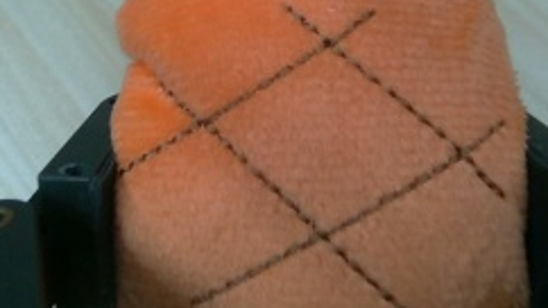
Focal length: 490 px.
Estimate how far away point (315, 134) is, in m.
0.067
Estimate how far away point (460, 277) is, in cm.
6.5
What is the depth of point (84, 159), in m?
0.074
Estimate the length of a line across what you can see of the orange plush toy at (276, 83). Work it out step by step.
Physical span ≈ 5.9 cm
Edges: (125, 83), (515, 83)
Apparent span = 515 - 125 = 390 px
